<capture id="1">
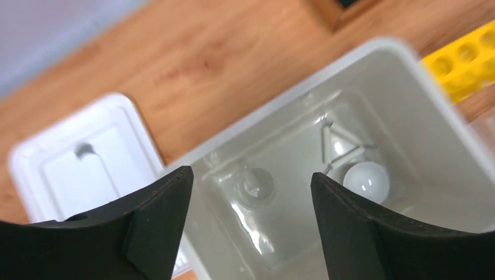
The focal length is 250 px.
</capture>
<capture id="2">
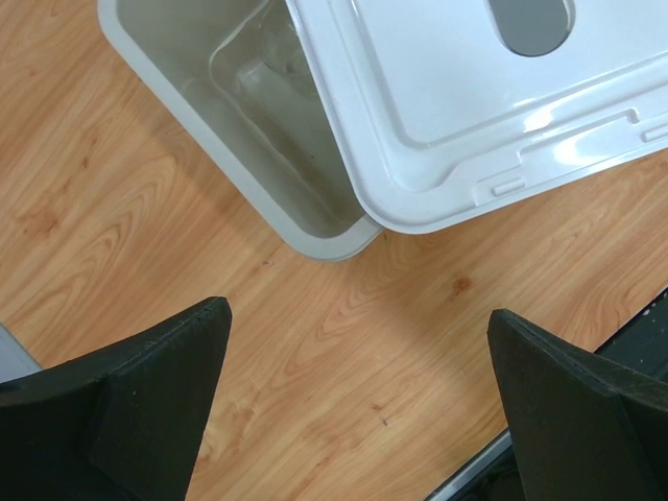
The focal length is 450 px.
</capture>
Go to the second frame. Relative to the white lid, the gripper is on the left.
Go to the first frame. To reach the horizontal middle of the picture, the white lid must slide right.
